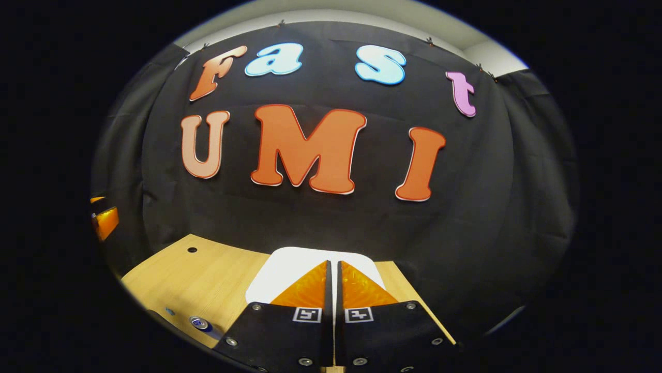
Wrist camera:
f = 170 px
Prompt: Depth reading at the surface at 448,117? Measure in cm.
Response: 45.8 centimeters

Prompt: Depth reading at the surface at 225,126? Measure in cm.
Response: 51.2 centimeters

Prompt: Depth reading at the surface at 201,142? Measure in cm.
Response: 53.2 centimeters

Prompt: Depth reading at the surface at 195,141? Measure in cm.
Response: 53.1 centimeters

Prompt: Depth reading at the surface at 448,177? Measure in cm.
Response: 52.4 centimeters

